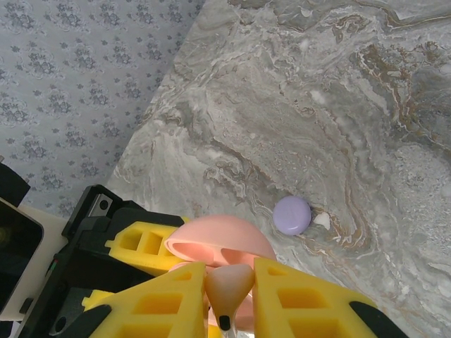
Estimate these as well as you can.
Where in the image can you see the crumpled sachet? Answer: No crumpled sachet in view
